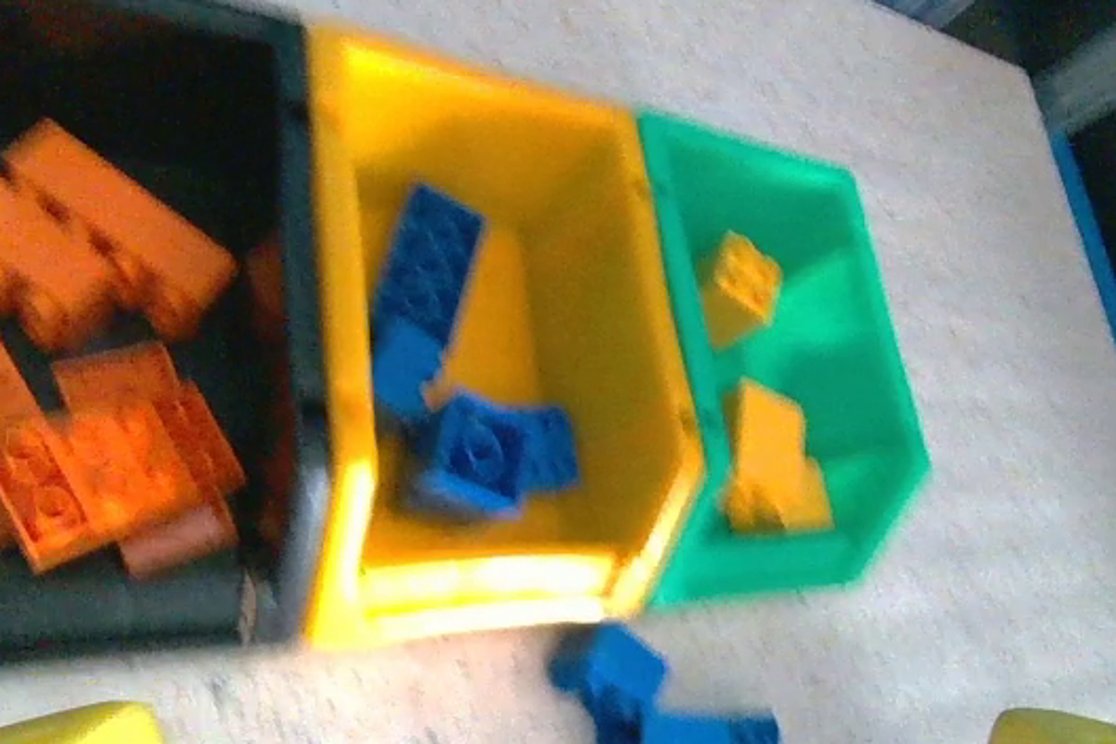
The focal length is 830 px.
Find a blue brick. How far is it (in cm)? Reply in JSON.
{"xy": [425, 269], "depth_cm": 30.5}
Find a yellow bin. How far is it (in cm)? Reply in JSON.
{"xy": [567, 320], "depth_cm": 32.3}
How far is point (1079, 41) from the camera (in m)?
0.662
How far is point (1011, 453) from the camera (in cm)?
51.0
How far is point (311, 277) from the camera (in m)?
0.221
